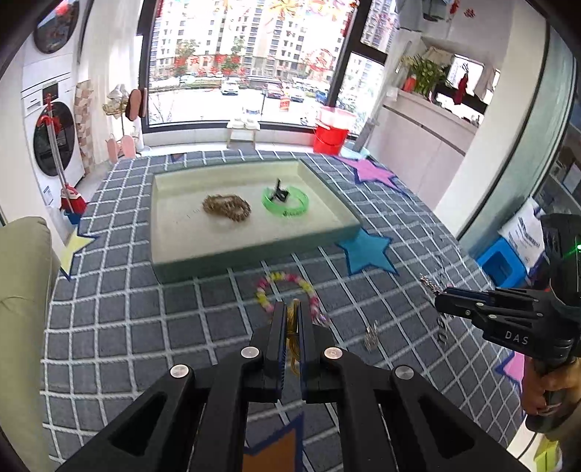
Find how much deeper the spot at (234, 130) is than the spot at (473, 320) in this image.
That's about 1617 mm.

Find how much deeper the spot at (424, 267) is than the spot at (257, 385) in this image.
That's about 278 mm.

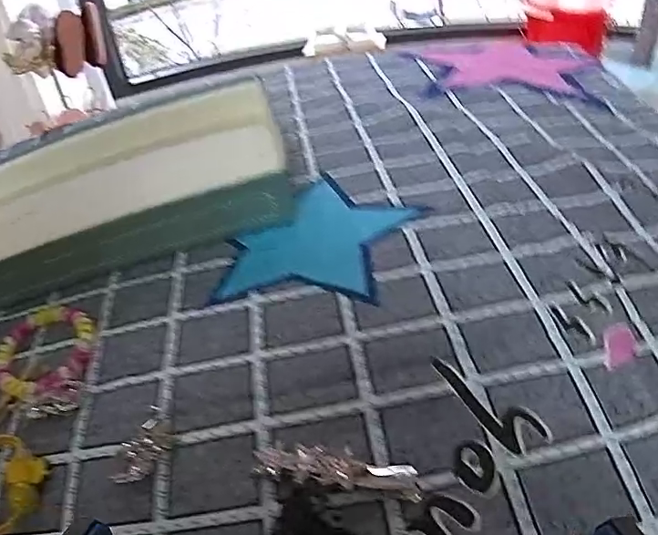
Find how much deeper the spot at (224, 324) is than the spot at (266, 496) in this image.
That's about 80 mm.

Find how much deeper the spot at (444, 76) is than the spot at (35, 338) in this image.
That's about 211 mm.

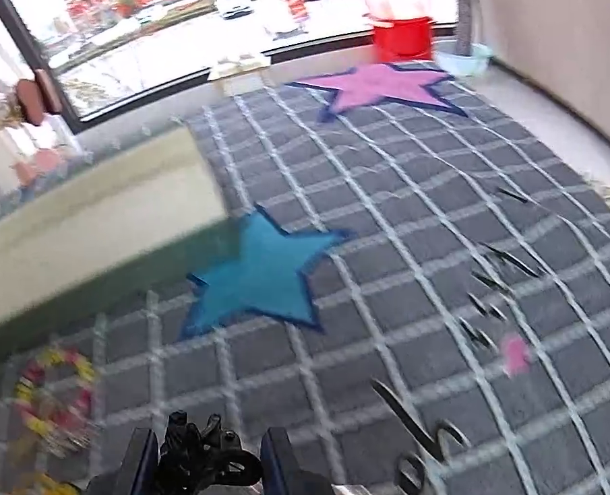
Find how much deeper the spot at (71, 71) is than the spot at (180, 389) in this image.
That's about 1570 mm.

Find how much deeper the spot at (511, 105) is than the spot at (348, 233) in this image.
That's about 1274 mm.

